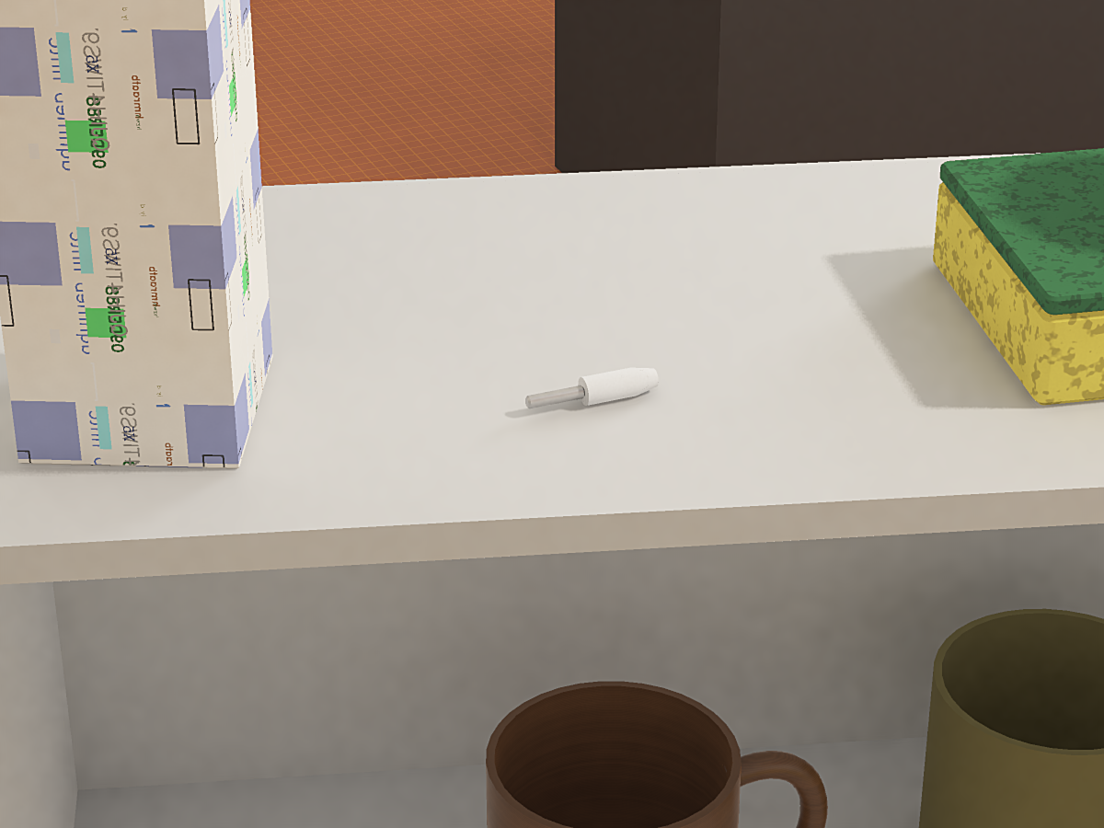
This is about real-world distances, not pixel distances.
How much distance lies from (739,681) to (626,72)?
2494 mm

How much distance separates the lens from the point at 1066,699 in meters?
0.954

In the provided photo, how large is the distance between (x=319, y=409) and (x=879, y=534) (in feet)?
0.554

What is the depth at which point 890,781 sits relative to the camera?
996 mm

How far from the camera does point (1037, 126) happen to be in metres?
3.425

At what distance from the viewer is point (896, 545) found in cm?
97.2

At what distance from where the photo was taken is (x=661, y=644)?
0.985m

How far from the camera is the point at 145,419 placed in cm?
69.9

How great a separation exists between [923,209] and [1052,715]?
22.3 centimetres

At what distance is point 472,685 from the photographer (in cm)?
98.5

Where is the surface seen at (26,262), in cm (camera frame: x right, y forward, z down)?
(-14.3, 67.7, -4.1)

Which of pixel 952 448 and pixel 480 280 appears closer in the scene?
pixel 952 448

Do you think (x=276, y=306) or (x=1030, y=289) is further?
(x=276, y=306)

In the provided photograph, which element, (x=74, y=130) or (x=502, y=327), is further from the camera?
(x=502, y=327)

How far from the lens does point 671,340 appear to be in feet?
2.539

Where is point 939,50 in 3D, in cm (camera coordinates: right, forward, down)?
(51.4, 329.4, -48.2)

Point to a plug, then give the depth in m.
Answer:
(600, 387), 0.734 m

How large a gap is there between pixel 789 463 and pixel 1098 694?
0.951 ft
